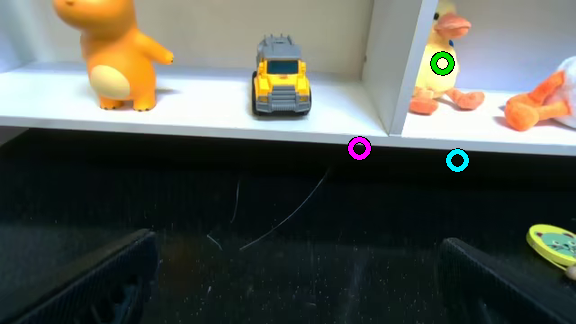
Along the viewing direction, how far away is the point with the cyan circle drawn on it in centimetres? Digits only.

41.3

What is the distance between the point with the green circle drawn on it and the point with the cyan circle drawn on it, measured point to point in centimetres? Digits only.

15.4

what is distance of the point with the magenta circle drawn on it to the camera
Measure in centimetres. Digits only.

43.6

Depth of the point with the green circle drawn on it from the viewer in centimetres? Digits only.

32.9

